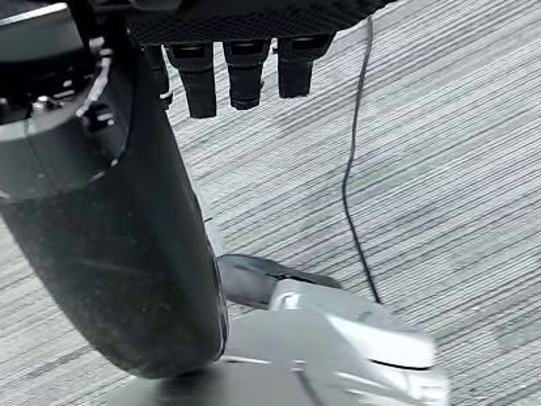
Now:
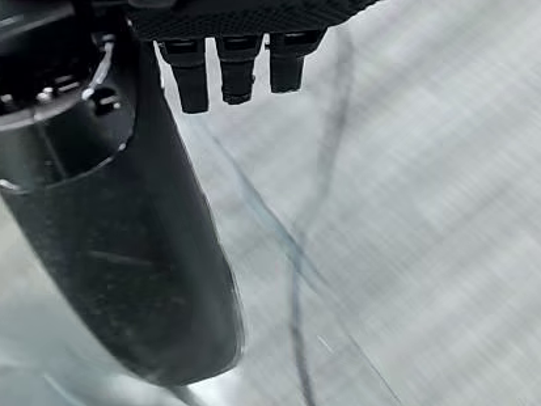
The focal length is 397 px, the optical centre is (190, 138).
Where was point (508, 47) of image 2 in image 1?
[475, 86]
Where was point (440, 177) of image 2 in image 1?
[377, 200]
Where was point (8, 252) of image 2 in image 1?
out of view
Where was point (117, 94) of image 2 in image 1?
moved
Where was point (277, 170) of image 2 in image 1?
[222, 164]
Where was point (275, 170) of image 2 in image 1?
[221, 164]
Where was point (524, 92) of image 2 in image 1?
[483, 132]
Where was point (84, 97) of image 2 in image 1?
moved
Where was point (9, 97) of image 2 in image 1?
on the gripper
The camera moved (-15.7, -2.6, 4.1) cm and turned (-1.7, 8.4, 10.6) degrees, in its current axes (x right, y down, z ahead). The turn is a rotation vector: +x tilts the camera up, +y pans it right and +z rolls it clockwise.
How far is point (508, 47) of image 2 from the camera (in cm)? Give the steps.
In image 1: (475, 86)
Lens distortion: small
With the camera's turn undone = (475, 86) rotated by (1.7, -8.4, -10.6) degrees = (382, 36)
Shift in x = 382 - 508 = -126 px
Pixels from centre = 382 - 190 = 192 px
Depth = (focal length * move right - pixels from centre * move ahead) / shift = (397 * (-15.7) - 192 * 4.1) / (-126) = (-6232.9 - 787.2) / (-126) = -7020.1 / (-126) = 55.7 cm
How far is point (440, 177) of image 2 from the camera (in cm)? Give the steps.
In image 1: (377, 200)
Lens distortion: small
With the camera's turn undone = (377, 200) rotated by (1.7, -8.4, -10.6) degrees = (316, 157)
Shift in x = 316 - 440 = -124 px
Pixels from centre = 316 - 190 = 126 px
Depth = (focal length * move right - pixels from centre * move ahead) / shift = (397 * (-15.7) - 126 * 4.1) / (-124) = (-6232.9 - 516.6) / (-124) = -6749.5 / (-124) = 54.4 cm
